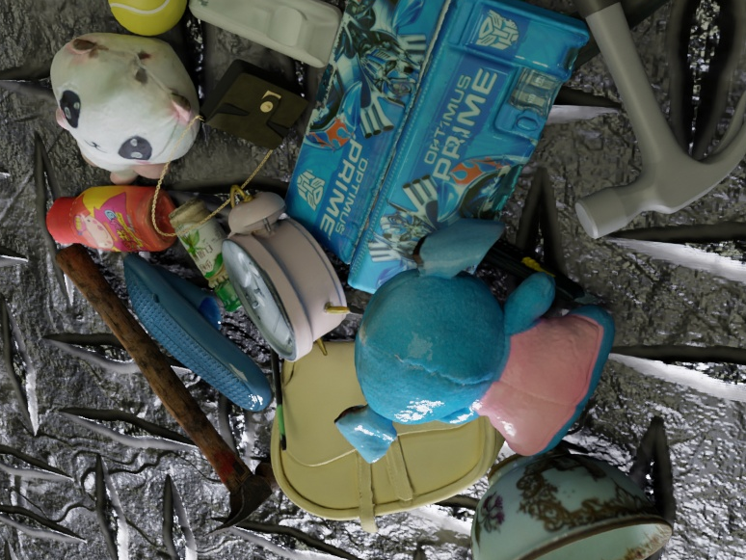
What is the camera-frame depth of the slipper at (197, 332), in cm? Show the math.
Opposite edges: (123, 262), (272, 398)
Actual span across the line of sight ~ 19.2 cm
Span in pixels = sqrt((272 - 123)**2 + (398 - 262)**2) = 202 px
Focal length ~ 880 px
Distance = focal length * actual span / span in pixels = 880 * 19.2 / 202 = 83.6 cm
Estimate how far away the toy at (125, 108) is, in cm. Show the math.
Opposite edges: (119, 33), (119, 184)
Actual span across the line of sight ~ 13.4 cm
Span in pixels = 184 - 33 = 151 px
Distance = focal length * actual span / span in pixels = 880 * 13.4 / 151 = 78.1 cm
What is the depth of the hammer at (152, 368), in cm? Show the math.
Opposite edges: (78, 244), (248, 516)
Actual span across the line of sight ~ 32.4 cm
Span in pixels = sqrt((248 - 78)**2 + (516 - 244)**2) = 321 px
Distance = focal length * actual span / span in pixels = 880 * 32.4 / 321 = 88.8 cm
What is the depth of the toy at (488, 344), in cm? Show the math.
Opposite edges: (354, 339), (614, 339)
Actual span across the line of sight ~ 19.3 cm
Span in pixels = 614 - 354 = 260 px
Distance = focal length * actual span / span in pixels = 880 * 19.3 / 260 = 65.3 cm
